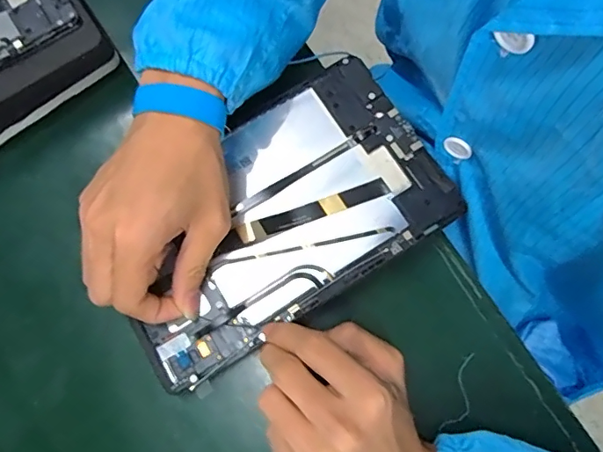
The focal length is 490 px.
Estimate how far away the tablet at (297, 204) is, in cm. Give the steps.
Endpoints: (130, 320), (416, 133)
Actual size ≈ 24.8 cm
Size in the image = √((416 − 130)² + (320 − 133)²) = 342 px
Depth = focal length × actual size ÷ size in the image = 490 × 24.8 ÷ 342 = 35.5 cm
